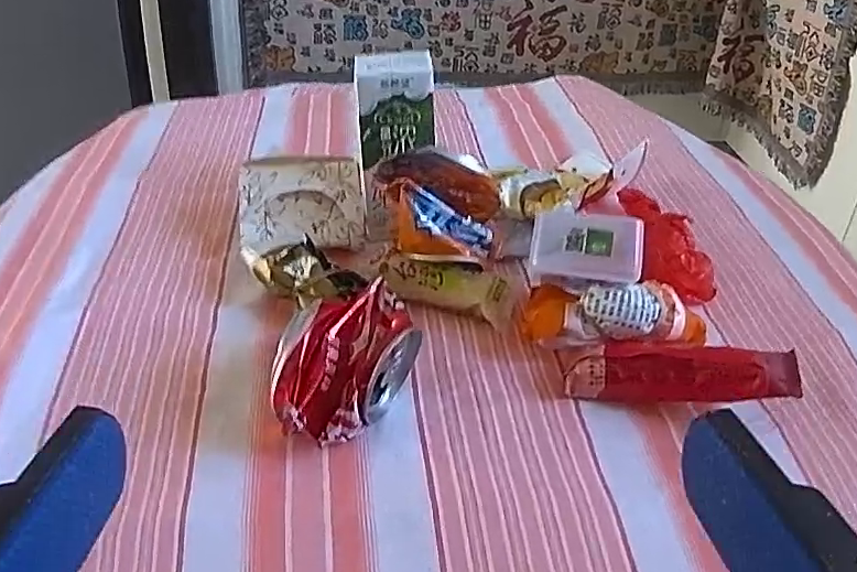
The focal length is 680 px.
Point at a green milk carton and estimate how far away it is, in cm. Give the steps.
Pixel: (398, 111)
Opposite edges: (358, 113), (434, 108)
Size in pixels = sqrt((434 - 358)**2 + (113 - 108)**2) = 76 px
Real size ~ 4.4 cm
Distance from the camera = focal length * real size / size in pixels = 680 * 4.4 / 76 = 39.4 cm
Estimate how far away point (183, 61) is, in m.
1.098
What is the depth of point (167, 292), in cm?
38.4
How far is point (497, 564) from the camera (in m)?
0.245
